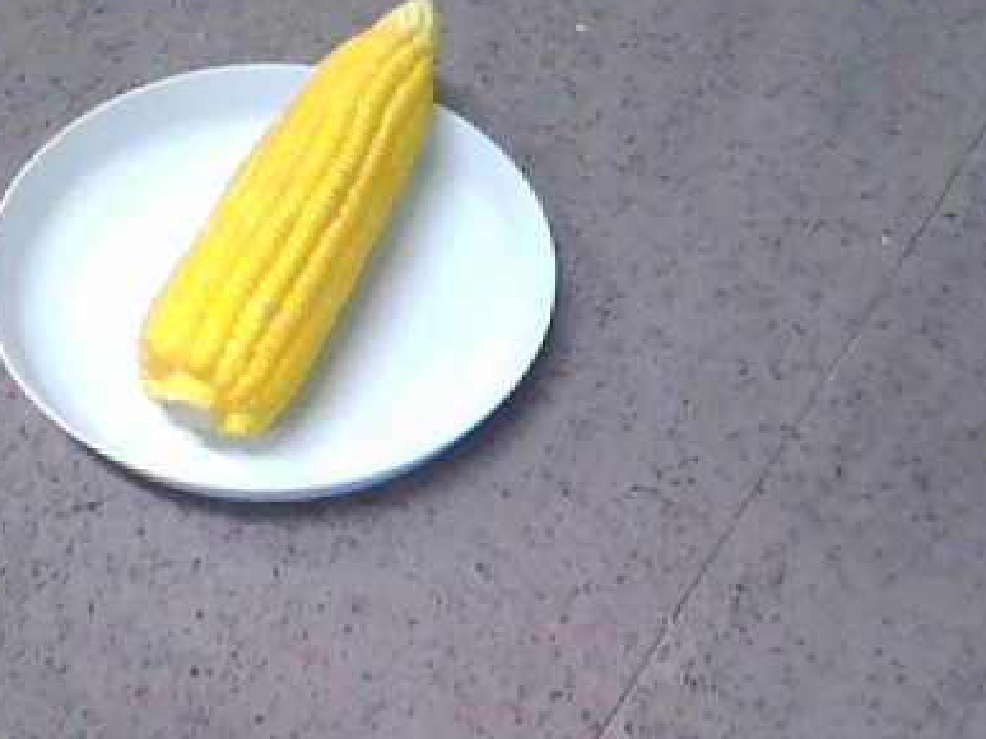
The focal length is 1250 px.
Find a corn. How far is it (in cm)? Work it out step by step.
Pixel: (240, 322)
Edge pixels: (241, 168), (370, 249)
Apparent size = √((370 − 241)² + (249 − 168)²) = 152 px
True size ≈ 4.6 cm
Distance = focal length × true size ÷ apparent size = 1250 × 4.6 ÷ 152 = 37.8 cm
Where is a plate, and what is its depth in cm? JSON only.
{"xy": [444, 322], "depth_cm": 42.2}
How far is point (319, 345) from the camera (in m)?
0.387
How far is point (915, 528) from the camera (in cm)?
39.4
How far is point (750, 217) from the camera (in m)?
0.459
